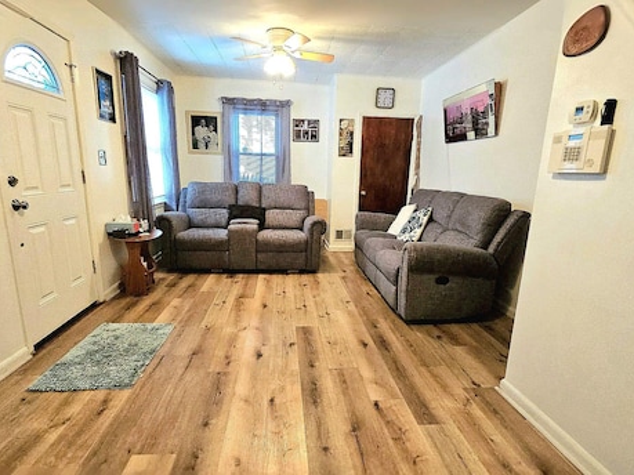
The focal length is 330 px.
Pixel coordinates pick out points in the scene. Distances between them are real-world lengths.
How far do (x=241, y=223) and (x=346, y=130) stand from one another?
1992 millimetres

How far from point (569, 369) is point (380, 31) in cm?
296

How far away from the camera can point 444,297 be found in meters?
2.62

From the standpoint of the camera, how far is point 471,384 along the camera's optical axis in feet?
6.35

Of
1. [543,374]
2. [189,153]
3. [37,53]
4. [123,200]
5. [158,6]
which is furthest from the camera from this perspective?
[189,153]

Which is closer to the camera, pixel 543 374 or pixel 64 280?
pixel 543 374

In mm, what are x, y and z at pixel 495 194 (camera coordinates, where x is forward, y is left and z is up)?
(3127, -1631, 400)

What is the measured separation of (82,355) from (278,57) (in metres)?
2.86

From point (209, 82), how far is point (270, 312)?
3.78m

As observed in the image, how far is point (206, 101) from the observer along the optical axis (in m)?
4.91

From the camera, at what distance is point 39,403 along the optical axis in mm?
1615

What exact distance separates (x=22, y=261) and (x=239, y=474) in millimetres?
1797

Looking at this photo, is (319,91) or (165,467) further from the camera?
(319,91)

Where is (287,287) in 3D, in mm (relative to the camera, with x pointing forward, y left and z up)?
(3369, 301, -510)

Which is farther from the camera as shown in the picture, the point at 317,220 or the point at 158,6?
the point at 317,220

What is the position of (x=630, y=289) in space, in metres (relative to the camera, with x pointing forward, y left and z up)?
(1.25, -1.14, -0.19)

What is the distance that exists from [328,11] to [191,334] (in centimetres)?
271

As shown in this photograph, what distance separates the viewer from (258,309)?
2.82 metres

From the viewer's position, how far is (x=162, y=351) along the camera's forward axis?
2.13m

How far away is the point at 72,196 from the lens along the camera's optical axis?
2.43 m

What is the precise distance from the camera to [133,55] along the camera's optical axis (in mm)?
3088

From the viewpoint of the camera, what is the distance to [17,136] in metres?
1.92

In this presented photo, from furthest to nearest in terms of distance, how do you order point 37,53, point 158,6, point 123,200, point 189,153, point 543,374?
point 189,153, point 123,200, point 158,6, point 37,53, point 543,374
